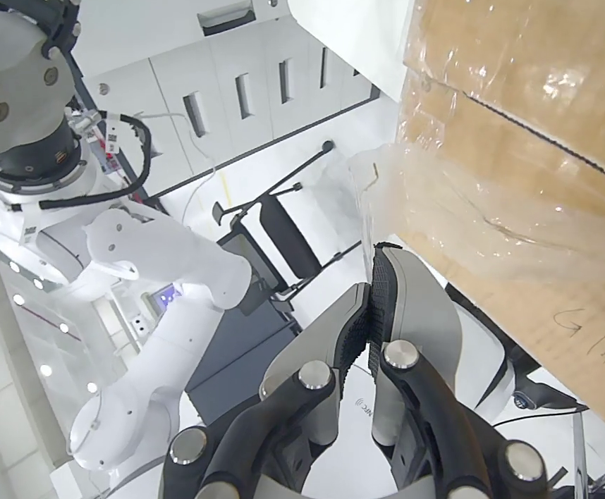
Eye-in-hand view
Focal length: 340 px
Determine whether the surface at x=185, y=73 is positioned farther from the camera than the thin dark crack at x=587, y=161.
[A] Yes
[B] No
[A] Yes

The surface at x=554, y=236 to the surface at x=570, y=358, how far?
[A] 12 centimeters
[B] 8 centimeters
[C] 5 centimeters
[B] 8 centimeters

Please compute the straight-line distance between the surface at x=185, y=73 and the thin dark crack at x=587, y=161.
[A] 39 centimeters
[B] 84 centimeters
[B] 84 centimeters

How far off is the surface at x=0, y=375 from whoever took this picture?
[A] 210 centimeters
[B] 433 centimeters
[B] 433 centimeters

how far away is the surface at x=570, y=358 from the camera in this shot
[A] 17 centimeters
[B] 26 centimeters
[A] 17 centimeters

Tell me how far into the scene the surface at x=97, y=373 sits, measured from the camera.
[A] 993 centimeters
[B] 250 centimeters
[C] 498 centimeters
[C] 498 centimeters

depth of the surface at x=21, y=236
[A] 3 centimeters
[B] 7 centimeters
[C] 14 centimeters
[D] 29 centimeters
[D] 29 centimeters

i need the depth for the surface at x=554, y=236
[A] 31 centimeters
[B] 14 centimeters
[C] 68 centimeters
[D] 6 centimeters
[B] 14 centimeters

